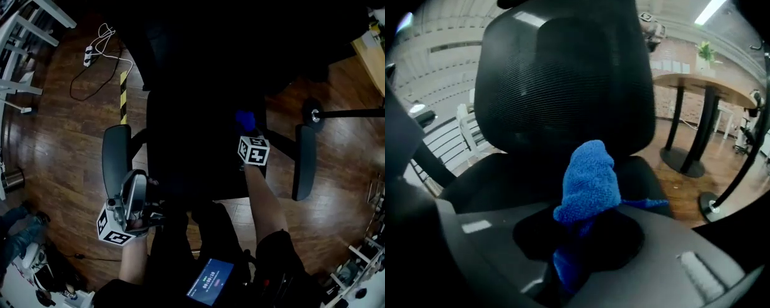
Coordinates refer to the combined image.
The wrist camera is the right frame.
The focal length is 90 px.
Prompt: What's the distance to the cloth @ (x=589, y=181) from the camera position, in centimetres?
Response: 7.5 centimetres

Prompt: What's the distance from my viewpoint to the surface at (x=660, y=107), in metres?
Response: 1.801 metres

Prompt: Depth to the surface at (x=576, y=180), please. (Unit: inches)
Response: 3.1 inches

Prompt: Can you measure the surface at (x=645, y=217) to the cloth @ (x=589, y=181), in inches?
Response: 2.0 inches

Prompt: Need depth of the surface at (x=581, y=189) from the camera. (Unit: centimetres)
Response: 7.4 centimetres

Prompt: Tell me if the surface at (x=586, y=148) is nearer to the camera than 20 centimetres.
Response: yes

